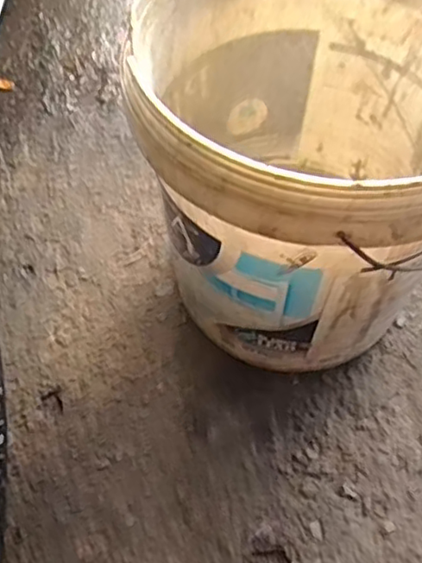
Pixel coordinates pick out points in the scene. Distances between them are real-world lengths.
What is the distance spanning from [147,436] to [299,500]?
153mm

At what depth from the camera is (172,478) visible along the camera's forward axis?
60.0 centimetres

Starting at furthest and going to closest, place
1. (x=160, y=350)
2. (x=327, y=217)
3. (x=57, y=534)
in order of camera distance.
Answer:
(x=160, y=350) > (x=57, y=534) > (x=327, y=217)

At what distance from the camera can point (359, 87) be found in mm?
642

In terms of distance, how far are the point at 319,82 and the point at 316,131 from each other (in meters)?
0.066

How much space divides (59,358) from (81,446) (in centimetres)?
9.7

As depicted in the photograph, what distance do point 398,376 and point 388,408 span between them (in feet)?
0.123

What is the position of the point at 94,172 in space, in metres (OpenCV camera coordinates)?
(-0.148, -0.140, 0.801)

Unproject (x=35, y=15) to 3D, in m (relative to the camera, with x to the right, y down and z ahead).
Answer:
(-0.273, -0.416, 0.970)

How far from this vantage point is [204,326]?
0.660 meters

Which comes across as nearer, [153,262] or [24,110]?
[153,262]

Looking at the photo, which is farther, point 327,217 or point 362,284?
point 362,284

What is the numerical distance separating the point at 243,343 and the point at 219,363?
5.4cm

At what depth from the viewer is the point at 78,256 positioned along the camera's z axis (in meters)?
0.734

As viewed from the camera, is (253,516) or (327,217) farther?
(253,516)

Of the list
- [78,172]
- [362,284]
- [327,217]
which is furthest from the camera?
[78,172]

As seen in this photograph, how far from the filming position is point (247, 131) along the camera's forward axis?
2.311ft

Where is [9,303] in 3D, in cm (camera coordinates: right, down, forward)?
(-22.0, 2.2, 70.2)

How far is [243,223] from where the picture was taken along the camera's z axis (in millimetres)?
405

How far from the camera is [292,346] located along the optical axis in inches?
23.38

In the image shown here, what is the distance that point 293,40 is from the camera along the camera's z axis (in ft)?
2.022

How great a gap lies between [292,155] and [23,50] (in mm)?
459

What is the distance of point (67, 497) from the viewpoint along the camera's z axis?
0.591 m
